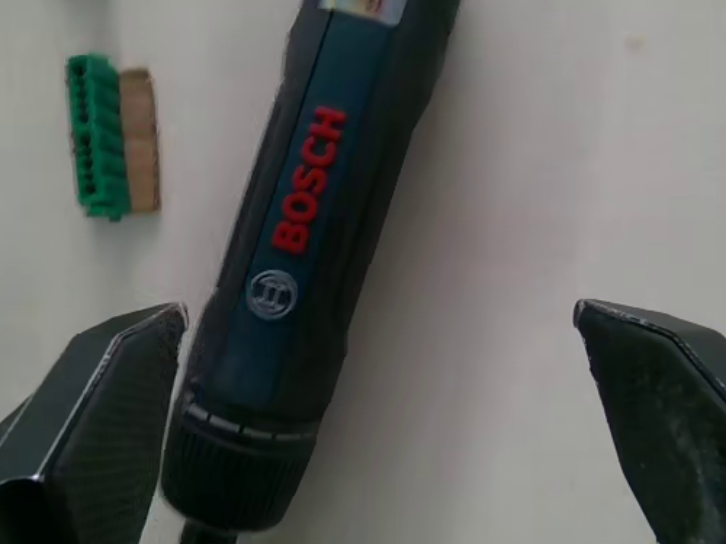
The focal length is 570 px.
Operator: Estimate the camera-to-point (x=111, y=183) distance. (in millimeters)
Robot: 162 mm from the camera.
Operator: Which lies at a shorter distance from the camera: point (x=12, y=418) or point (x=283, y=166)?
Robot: Point (x=12, y=418) is closest.
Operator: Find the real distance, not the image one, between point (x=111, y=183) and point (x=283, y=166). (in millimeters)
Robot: Looks like 65 mm.
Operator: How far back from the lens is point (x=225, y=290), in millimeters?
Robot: Close to 131 mm.
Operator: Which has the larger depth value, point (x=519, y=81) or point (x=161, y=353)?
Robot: That's point (x=519, y=81).
